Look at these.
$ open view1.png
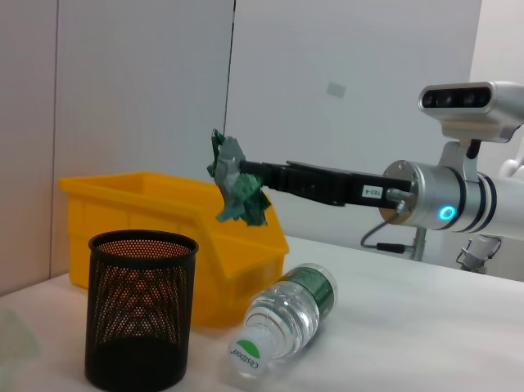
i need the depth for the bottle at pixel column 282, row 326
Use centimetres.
I'd estimate 40.9cm.
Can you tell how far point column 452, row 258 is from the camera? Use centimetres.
It's roughly 236.1cm from the lens.
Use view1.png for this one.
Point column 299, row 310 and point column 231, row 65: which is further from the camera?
Point column 231, row 65 lies farther out.
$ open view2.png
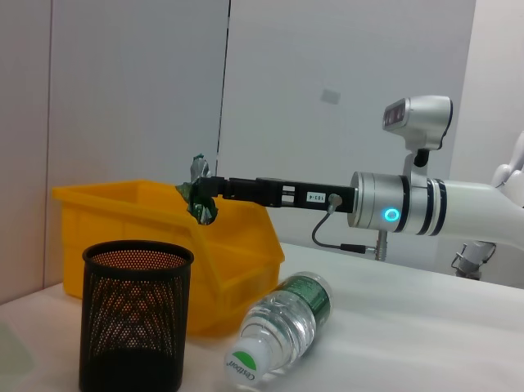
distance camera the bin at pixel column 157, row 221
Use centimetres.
It's about 47.3cm away.
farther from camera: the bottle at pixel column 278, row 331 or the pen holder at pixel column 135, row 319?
The bottle.
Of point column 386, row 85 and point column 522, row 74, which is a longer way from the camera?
Point column 522, row 74 is more distant.
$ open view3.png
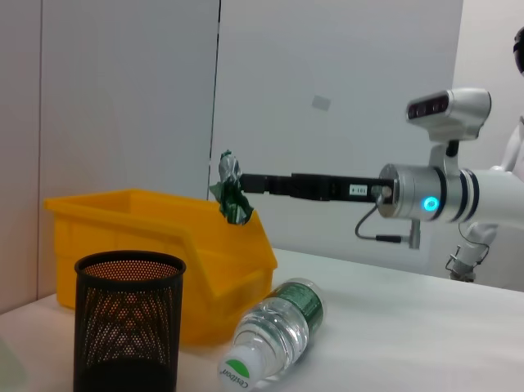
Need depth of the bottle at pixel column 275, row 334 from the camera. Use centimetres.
I'd say 41.6cm.
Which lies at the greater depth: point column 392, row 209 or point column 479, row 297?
I'd go with point column 479, row 297.
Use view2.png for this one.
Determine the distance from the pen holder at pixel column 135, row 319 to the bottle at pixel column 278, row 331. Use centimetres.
About 12.0cm.
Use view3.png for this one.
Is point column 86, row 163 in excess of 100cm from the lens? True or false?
False.
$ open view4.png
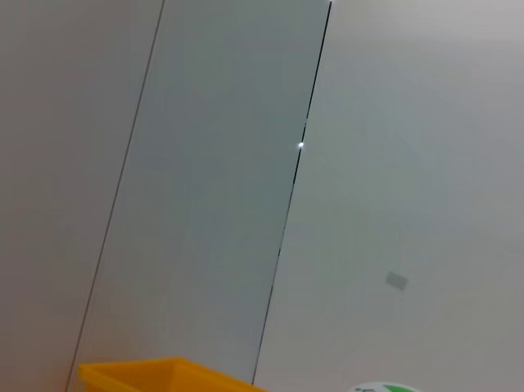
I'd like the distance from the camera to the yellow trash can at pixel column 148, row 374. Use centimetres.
Roughly 52.1cm from the viewpoint.
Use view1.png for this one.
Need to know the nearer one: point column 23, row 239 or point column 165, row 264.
Looks like point column 165, row 264.
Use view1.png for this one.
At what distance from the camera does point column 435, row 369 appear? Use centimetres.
About 45.4cm.
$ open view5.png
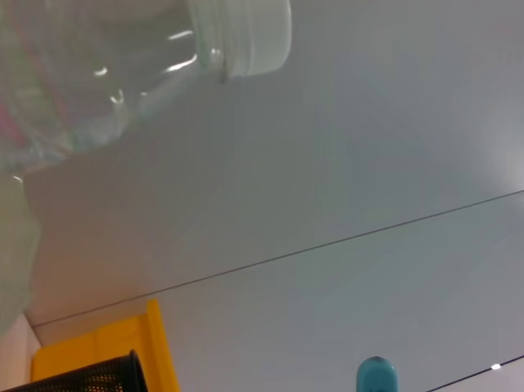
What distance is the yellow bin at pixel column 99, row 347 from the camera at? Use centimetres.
I'd estimate 46.1cm.
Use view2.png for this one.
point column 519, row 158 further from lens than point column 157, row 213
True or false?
True.
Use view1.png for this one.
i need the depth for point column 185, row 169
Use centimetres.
Roughly 81.0cm.
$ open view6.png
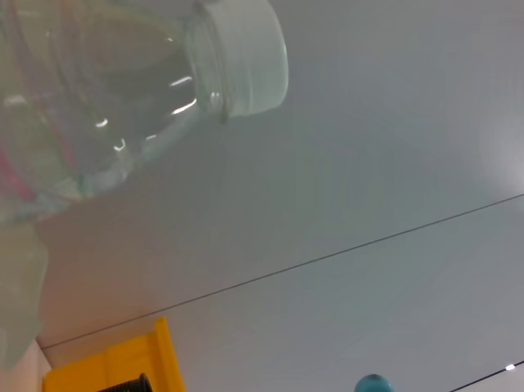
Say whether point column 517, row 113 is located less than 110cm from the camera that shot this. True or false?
True.
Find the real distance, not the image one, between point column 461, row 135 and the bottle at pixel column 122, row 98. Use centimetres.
Roughly 46.8cm.
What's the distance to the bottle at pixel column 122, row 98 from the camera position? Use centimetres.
Close to 12.5cm.
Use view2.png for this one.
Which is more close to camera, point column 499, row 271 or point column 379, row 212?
That's point column 379, row 212.
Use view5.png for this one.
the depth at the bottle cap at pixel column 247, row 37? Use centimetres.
Estimated at 12.9cm.
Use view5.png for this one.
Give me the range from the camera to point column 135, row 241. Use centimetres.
Close to 47.9cm.
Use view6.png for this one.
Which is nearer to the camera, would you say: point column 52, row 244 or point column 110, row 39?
It looks like point column 110, row 39 is nearer.
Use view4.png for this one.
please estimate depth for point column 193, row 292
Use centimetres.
About 63.8cm.
